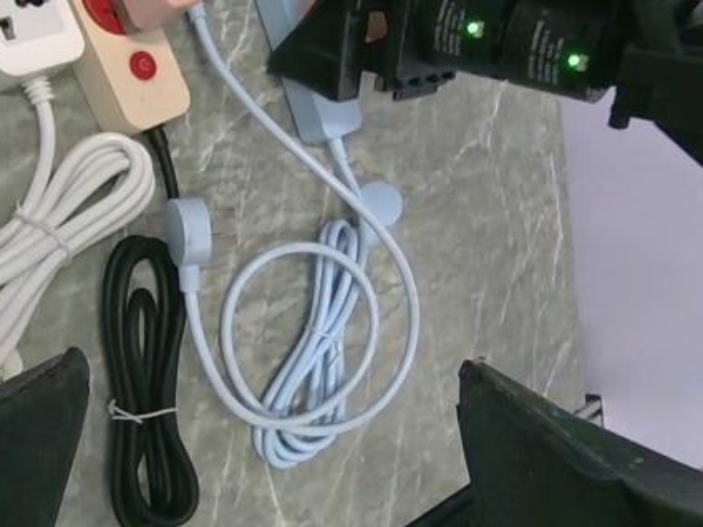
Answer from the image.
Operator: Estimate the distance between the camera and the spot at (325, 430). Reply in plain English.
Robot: Estimated at 43.5 centimeters.
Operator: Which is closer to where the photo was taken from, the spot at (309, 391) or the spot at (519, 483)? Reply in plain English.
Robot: The spot at (519, 483), I think.
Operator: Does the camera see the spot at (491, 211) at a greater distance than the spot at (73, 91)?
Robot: Yep
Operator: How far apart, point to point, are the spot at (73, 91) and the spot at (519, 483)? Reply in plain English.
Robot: I get 32.0 centimeters.
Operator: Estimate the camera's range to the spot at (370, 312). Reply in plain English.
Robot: The camera is 47.6 centimeters from the spot at (370, 312).
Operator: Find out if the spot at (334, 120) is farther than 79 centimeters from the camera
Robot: Nope
